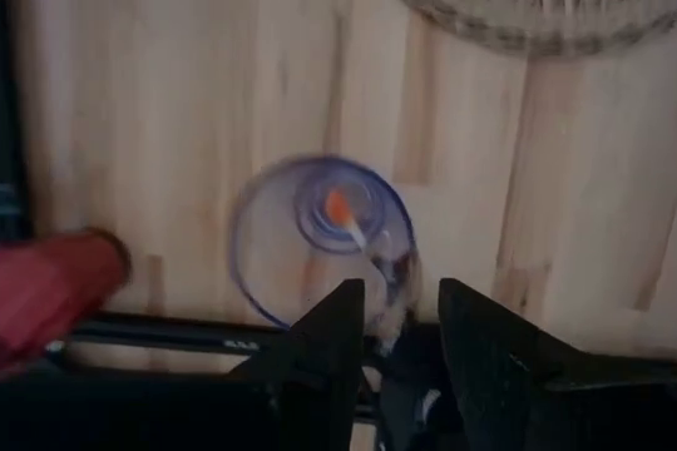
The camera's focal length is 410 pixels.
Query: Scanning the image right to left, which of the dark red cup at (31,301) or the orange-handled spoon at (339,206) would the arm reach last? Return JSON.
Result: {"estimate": "the dark red cup"}
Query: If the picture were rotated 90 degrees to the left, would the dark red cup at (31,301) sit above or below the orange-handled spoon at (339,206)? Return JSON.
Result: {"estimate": "below"}
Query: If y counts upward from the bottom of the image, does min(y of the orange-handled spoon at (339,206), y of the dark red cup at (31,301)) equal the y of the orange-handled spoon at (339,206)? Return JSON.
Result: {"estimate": "no"}
